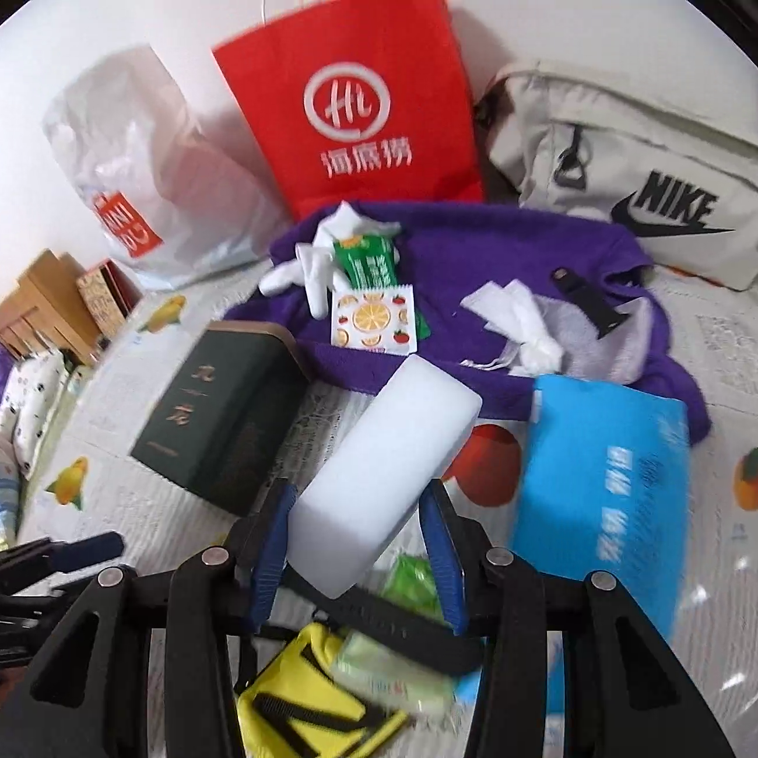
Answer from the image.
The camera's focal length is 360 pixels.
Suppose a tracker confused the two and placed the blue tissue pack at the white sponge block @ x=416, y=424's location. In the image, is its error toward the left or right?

Left.

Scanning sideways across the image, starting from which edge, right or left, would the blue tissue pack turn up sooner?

Right.

